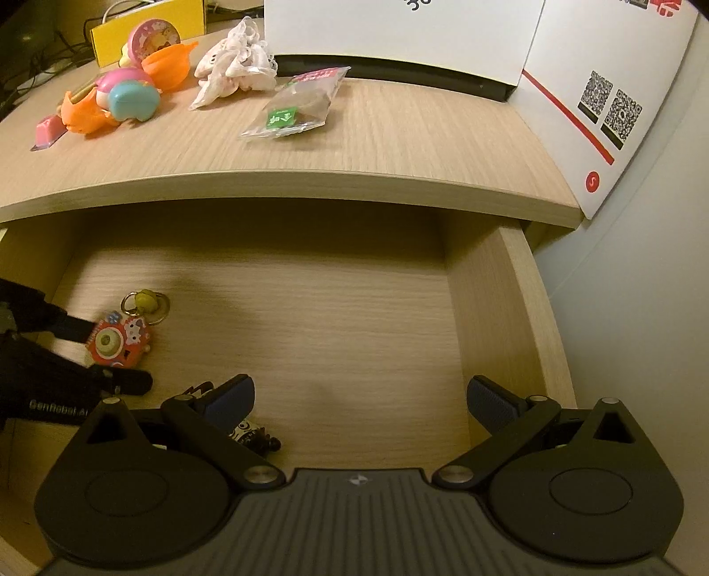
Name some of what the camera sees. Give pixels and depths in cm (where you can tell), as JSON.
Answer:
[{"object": "figurine", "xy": [252, 436]}, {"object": "snack packet", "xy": [297, 108]}, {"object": "white crumpled bag", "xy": [234, 66], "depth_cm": 15.9}, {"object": "open wooden drawer", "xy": [333, 310]}, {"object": "white box", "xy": [399, 35], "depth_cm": 17.1}]

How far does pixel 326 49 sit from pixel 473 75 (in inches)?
4.50

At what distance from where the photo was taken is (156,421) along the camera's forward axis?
2.98 inches

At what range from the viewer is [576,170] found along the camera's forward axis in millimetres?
174

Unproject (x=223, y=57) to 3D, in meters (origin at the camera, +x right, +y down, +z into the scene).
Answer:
(-0.087, -0.163, 0.165)

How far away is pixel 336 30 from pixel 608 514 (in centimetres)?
26.1

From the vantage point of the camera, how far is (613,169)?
14.7cm

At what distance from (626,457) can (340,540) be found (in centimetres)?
6.2

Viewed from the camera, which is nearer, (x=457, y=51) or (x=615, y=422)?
(x=615, y=422)

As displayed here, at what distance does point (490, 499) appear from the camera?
4.9 centimetres

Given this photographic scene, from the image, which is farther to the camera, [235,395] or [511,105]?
[511,105]

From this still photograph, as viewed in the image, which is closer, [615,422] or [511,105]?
[615,422]

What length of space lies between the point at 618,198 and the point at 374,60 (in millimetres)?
190

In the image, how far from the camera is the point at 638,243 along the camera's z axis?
0.452ft

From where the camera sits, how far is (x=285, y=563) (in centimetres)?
3.6

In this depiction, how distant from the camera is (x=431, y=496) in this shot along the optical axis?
0.052 m

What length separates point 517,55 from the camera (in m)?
0.171

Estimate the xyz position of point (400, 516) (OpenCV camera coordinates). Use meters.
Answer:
(0.007, 0.035, 0.047)
